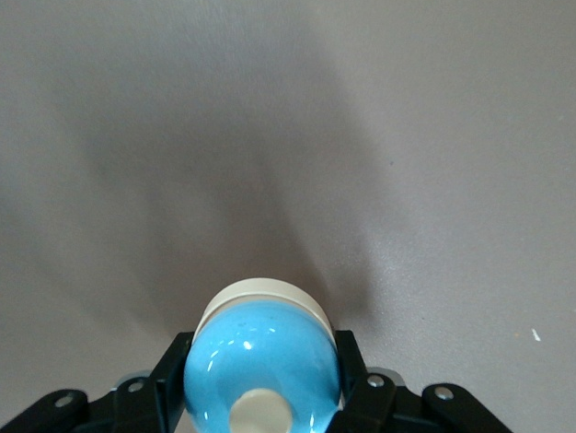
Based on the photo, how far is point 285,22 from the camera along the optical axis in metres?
0.151

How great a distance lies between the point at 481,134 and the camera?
154 mm

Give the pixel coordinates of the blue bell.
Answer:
[263,357]

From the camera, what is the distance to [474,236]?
157 mm

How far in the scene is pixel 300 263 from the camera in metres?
0.160

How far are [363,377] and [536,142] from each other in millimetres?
125

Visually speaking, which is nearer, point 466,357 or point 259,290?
point 259,290

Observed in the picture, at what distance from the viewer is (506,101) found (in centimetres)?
15.3

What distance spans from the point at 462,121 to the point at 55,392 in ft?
0.589

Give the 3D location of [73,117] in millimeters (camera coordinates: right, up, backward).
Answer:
(-95, 44, -156)

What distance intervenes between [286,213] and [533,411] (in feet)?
0.479

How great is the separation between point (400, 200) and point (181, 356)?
0.110 metres

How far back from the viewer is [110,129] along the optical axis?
15.6 centimetres

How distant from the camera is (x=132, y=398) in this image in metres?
0.106

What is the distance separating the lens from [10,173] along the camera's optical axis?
0.520 ft

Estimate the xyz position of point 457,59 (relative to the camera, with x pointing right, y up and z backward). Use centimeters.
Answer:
(7.3, 6.7, -15.2)
